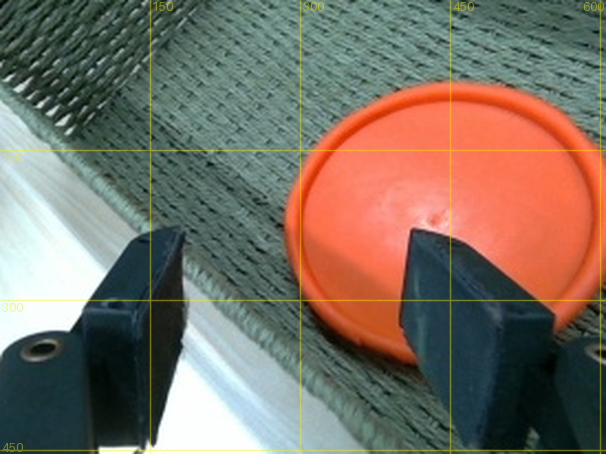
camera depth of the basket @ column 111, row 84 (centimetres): 36.1
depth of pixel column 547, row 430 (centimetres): 7.1
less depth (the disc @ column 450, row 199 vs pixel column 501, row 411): pixel column 501, row 411
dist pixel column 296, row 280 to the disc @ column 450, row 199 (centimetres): 9.1
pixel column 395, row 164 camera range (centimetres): 26.9
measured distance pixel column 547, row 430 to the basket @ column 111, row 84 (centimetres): 37.1
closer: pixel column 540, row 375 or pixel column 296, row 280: pixel column 540, row 375
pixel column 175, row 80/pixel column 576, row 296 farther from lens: pixel column 175, row 80
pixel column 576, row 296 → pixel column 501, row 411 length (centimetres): 16.2
